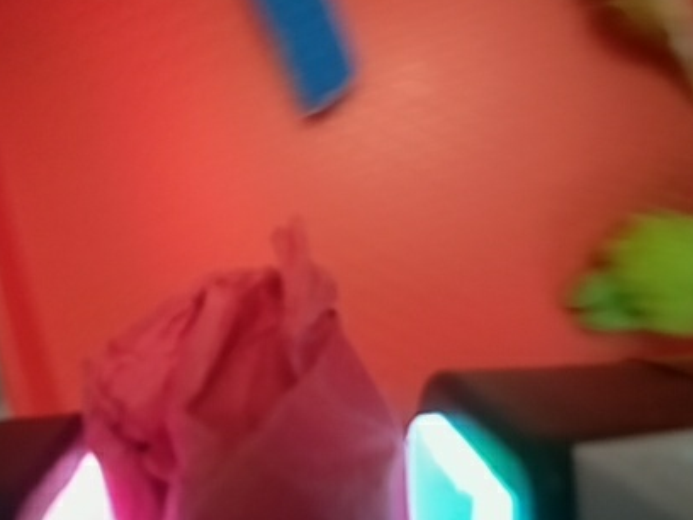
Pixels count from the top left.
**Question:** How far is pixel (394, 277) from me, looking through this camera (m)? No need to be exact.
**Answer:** 0.23 meters.

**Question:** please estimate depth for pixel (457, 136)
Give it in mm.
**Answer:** 230 millimeters.

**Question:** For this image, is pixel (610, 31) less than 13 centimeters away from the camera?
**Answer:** No.

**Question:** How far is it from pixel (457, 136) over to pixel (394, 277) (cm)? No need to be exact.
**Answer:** 6 centimeters.

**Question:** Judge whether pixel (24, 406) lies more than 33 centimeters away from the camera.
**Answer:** No.

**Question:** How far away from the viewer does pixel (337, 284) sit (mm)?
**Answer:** 235 millimeters.

